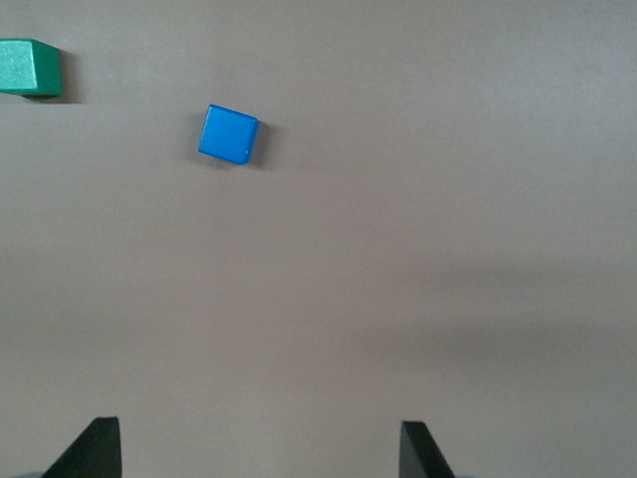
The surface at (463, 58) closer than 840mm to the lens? yep
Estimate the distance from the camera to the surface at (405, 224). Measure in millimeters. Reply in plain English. Roughly 552mm.
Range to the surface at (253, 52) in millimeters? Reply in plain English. Roughly 516mm.
